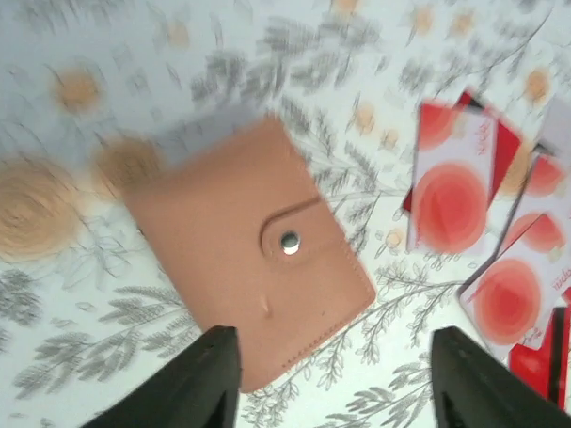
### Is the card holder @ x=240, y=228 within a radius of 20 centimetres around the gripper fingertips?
yes

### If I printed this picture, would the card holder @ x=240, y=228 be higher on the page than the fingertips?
yes

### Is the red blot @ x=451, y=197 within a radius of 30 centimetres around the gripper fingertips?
yes

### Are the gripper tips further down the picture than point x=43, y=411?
no

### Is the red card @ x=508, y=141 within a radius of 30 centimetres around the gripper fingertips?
yes

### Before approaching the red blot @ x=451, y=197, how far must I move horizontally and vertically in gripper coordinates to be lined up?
6.8 centimetres right and 2.8 centimetres down

